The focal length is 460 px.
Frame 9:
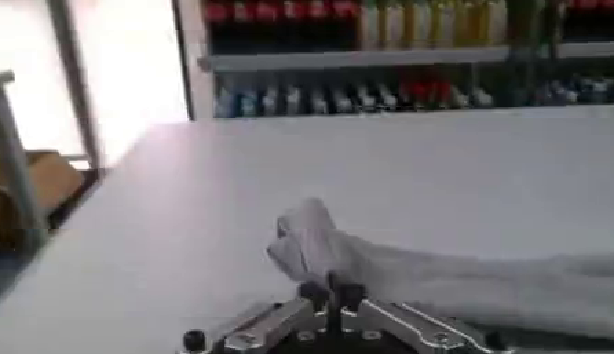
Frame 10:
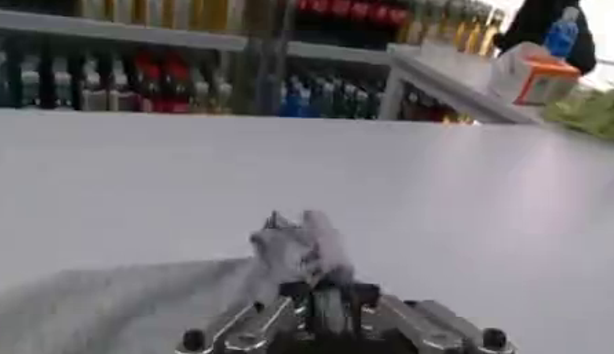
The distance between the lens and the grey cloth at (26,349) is 0.23 m.
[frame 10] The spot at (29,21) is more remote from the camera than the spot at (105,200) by 0.69 m.
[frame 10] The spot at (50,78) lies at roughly 1.18 m from the camera.
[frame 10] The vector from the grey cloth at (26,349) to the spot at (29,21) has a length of 1.06 m.
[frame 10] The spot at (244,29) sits 1.29 m from the camera.
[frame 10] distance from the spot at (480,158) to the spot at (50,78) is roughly 1.09 m
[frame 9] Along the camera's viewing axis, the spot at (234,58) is 1.28 m out.
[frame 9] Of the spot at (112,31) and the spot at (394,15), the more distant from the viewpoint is the spot at (112,31).
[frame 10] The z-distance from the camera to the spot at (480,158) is 0.63 m.
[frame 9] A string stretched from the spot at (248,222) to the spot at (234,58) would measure 1.00 m.
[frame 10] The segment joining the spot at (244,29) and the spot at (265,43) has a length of 0.11 m.
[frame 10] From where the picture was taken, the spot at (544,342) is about 0.32 m away.
